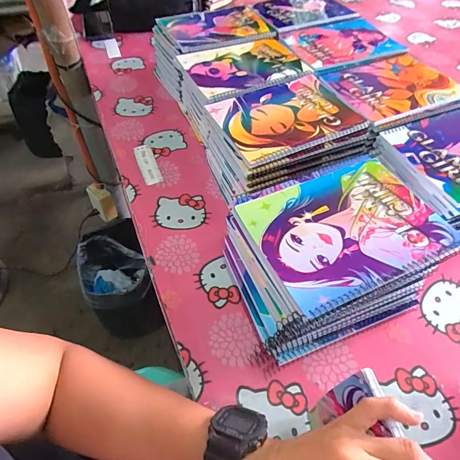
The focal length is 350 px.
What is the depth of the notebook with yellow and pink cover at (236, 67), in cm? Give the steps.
Edge pixels: (184, 83), (294, 53)
Physical size ≈ 20.0 cm
Apparent size = √((294 − 184)² + (83 − 53)²) = 114 px
Distance = focal length × physical size / apparent size = 350 × 20.0 / 114 = 61.4 cm
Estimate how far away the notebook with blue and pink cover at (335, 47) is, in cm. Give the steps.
Edge pixels: (279, 35), (406, 49)
Physical size ≈ 24.7 cm
Apparent size = √((406 − 279)² + (49 − 35)²) = 128 px
Distance = focal length × physical size / apparent size = 350 × 24.7 / 128 = 67.5 cm
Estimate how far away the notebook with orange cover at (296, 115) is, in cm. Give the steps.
Edge pixels: (205, 106), (367, 127)
Physical size ≈ 24.7 cm
Apparent size = √((367 − 205)² + (127 − 106)²) = 163 px
Distance = focal length × physical size / apparent size = 350 × 24.7 / 163 = 53.0 cm
